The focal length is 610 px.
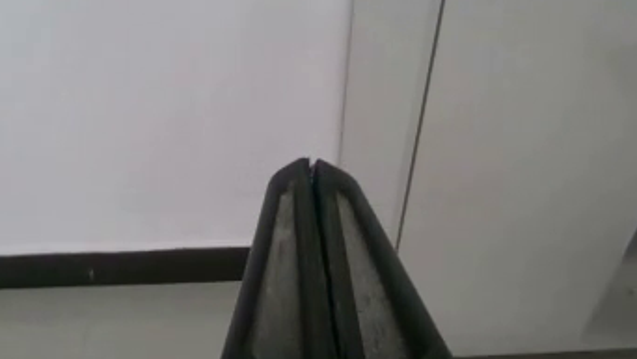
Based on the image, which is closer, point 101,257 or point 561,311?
point 561,311

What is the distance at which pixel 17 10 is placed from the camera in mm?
734

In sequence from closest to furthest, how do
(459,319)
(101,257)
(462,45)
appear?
1. (462,45)
2. (459,319)
3. (101,257)

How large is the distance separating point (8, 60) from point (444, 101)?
1.849ft

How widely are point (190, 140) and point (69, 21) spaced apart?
0.230 m

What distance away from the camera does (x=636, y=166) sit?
2.115 ft

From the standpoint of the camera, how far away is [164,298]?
3.287ft

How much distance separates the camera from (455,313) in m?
0.744

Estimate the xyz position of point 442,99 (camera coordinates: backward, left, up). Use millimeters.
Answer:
(-554, -106, 70)

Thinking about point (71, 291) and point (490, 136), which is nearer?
point (490, 136)

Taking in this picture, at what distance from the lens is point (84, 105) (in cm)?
81.9

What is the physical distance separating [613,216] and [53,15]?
2.289 ft

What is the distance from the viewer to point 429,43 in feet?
1.702

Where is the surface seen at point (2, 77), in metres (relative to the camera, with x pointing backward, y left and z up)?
(-0.778, 0.421, 0.136)

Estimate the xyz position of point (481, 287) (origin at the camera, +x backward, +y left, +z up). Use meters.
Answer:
(-0.722, -0.185, -0.126)

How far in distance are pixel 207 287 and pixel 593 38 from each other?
0.712 meters

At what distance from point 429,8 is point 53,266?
2.473ft

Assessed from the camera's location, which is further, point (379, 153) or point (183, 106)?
point (183, 106)

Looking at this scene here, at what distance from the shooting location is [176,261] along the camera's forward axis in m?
1.002

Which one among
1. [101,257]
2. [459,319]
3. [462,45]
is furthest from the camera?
[101,257]

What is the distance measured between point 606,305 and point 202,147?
61.3cm

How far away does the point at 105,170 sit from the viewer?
886mm

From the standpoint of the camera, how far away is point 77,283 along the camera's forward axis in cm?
99.3
